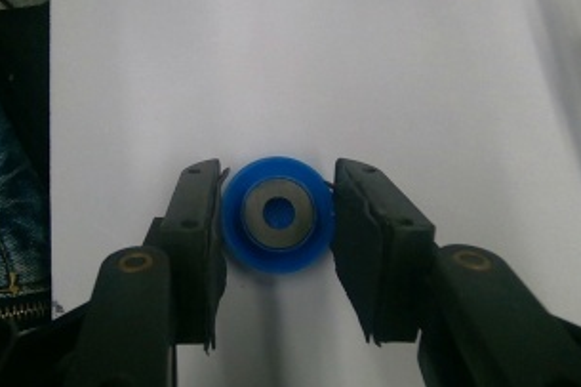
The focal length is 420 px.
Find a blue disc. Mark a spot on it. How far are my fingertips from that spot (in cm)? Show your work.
Where the fingertips would meet: at (274, 190), depth: about 11.2 cm
Blue disc: at (277, 197), depth: about 10.4 cm
Forward = object depth - fingertip depth = 10.4 - 11.2 = -0.8 cm
Right of the fingertips: about 0.0 cm
Down from the fingertips: about 0.1 cm
Total distance = sqrt(forward^2 + right^2 + down^2) = sqrt((-0.8)^2 + 0.0^2 + 0.1^2) = 0.8 cm
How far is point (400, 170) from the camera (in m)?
0.113
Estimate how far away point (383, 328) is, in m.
0.073
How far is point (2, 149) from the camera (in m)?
0.175
